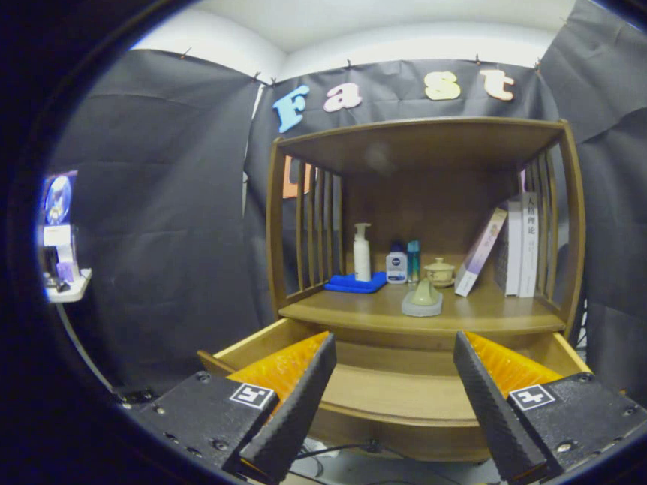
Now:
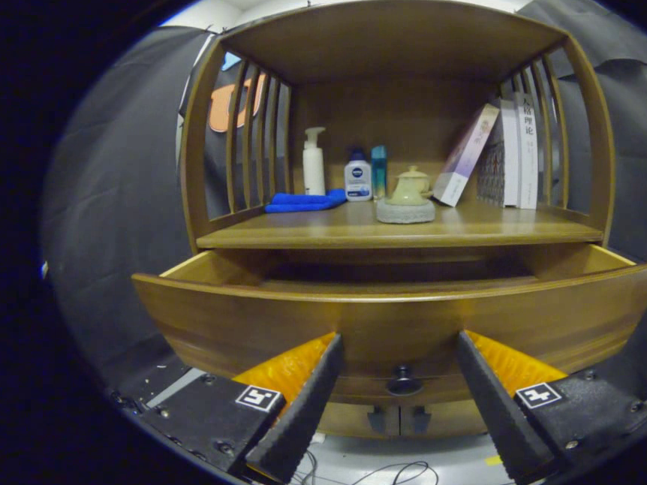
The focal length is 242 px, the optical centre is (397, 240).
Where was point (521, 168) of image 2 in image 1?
[522, 264]
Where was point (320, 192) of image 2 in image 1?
[366, 278]
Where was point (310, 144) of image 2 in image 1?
[359, 237]
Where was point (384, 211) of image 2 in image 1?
[406, 307]
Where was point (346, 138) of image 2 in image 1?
[388, 229]
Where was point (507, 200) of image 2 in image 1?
[508, 290]
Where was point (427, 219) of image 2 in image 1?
[435, 314]
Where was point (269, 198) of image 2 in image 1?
[328, 277]
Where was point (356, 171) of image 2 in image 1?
[395, 260]
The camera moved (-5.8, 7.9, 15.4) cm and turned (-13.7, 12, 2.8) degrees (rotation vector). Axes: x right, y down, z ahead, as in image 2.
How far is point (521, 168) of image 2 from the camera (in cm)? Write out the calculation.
Same point in image 1: (522, 264)
Lens distortion: too large to triangulate
Depth by eye ≈ 39.2 cm
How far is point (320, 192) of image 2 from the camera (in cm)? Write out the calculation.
Same point in image 1: (366, 278)
Lens distortion: too large to triangulate
Depth by eye ≈ 49.4 cm
